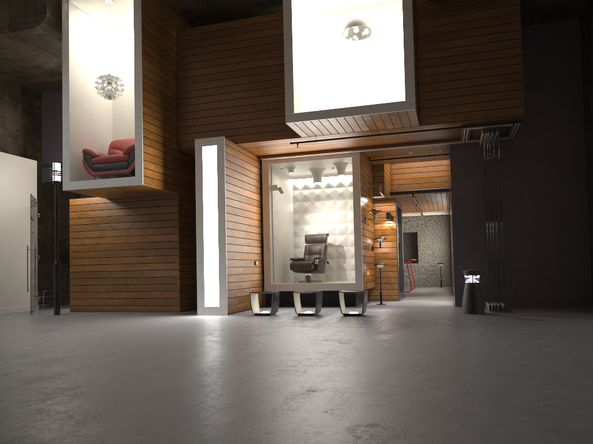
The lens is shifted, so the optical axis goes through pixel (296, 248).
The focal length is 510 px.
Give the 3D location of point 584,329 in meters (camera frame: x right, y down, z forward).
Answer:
(3.31, 0.94, 5.89)

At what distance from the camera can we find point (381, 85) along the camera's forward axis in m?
9.38

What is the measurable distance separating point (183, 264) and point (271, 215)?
6.76 ft

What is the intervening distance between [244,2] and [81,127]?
3.78m

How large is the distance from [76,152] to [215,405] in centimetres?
756

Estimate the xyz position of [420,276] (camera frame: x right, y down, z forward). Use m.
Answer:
(4.54, 1.07, 18.84)

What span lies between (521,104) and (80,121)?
7502 mm

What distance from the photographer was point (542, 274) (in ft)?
29.8

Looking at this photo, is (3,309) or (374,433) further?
(3,309)

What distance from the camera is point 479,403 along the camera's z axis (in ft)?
9.34

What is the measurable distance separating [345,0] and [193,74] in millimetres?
3111

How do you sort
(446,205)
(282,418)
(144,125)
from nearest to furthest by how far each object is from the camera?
(282,418) → (144,125) → (446,205)

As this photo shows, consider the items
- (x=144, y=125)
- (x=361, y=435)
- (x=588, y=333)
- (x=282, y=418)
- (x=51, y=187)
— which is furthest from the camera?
(x=51, y=187)

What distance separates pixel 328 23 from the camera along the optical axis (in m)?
9.71

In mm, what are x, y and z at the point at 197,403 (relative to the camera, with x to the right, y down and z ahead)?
(-577, 906, 2982)

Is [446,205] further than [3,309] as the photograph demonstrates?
Yes

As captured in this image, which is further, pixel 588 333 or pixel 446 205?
pixel 446 205

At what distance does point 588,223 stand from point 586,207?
284 mm

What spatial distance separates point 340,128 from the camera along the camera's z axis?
842 cm

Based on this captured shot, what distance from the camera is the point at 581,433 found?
2.30 metres

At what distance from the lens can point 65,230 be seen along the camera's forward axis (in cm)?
1283

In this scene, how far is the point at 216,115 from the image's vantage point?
9.45 meters

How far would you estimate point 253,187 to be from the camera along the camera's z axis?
10106 mm
